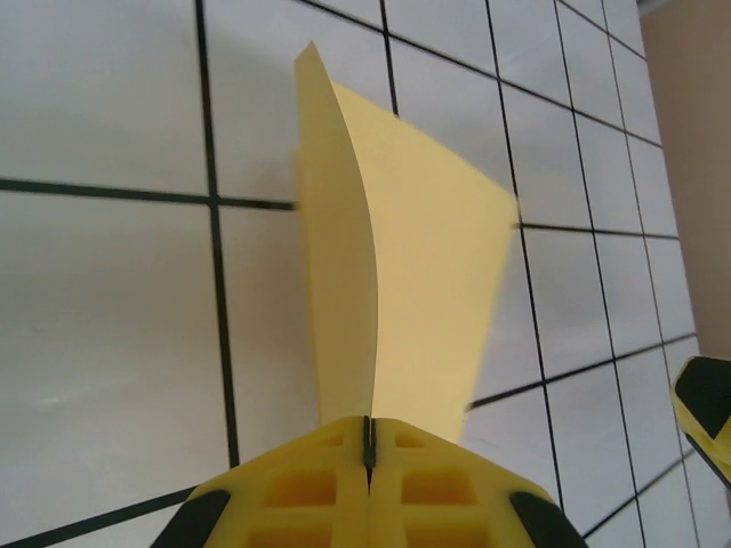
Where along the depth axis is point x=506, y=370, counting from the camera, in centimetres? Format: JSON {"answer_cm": 25.9}
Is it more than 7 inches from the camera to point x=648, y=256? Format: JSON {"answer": true}
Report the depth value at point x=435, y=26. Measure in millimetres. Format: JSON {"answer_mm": 266}
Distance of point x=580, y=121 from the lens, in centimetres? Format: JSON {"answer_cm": 36.9}
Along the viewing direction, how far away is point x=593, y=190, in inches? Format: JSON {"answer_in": 14.3}
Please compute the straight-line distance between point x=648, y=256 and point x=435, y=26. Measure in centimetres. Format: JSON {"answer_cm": 29.4}
